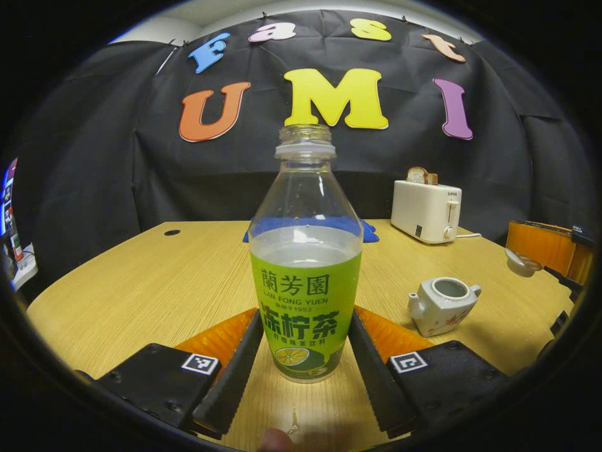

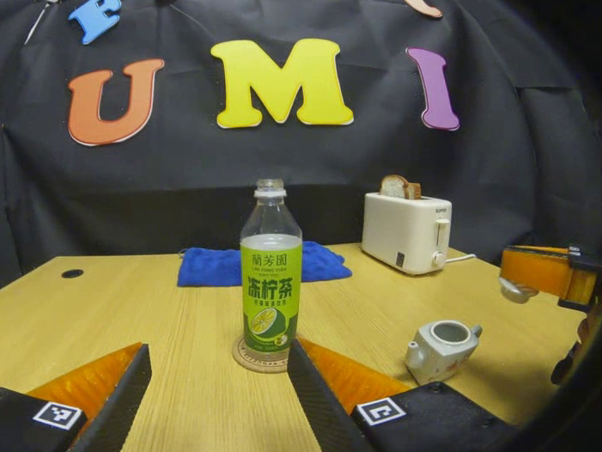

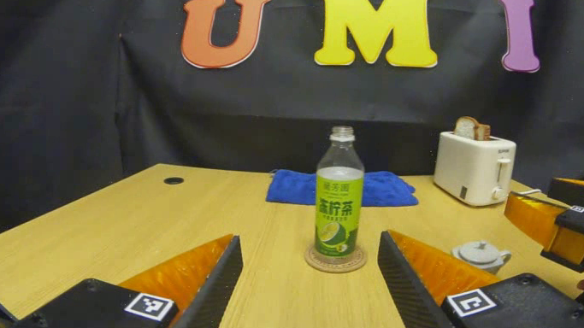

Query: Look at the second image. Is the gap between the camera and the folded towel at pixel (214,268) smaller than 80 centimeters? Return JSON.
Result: {"value": true}
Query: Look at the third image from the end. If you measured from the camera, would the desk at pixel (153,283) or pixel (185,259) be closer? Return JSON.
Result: {"value": "desk at pixel (153,283)"}
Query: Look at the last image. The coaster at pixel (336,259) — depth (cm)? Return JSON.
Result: {"value_cm": 34.7}
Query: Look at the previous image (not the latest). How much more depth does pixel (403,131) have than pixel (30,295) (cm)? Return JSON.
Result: {"value_cm": 39.8}
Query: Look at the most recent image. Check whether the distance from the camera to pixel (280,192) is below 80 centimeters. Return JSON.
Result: {"value": true}
